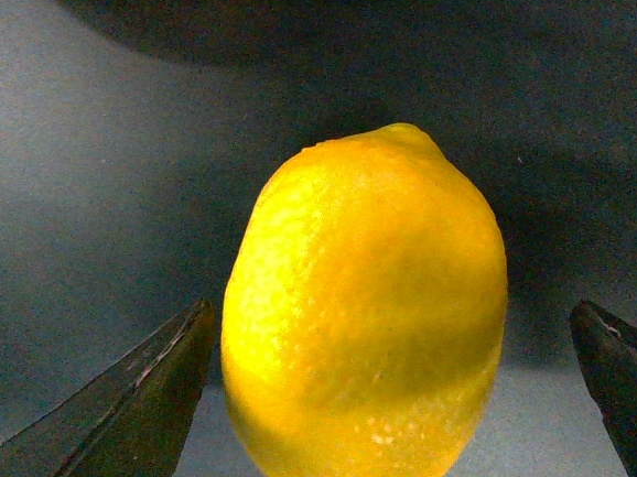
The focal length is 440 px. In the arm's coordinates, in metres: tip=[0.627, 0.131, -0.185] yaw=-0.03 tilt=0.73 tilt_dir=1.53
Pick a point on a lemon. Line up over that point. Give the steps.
Lemon: at (364, 301)
Going straight down, the gripper lands at: (387, 316)
Gap right in the picture ~ -0.006 m
Gap up in the picture ~ 0.003 m
Picture right, in the arm's axes = (cos(yaw), sin(yaw)) = (cos(-0.03), sin(-0.03)) = (1.000, -0.030)
Picture up, in the arm's axes = (-sin(yaw), cos(yaw)) = (0.030, 1.000)
Move = gap right * picture right + gap up * picture up = -0.006 * (1.000, -0.030) + 0.003 * (0.030, 1.000) = (-0.006, 0.003) m
Target = tip + move = (0.627, 0.131) + (-0.006, 0.003) = (0.621, 0.134) m
Distance to move = sqrt((-0.006)**2 + 0.003**2) = 0.007 m
Lined up already (within 0.02 m)? 0.007 < 0.02, so yes
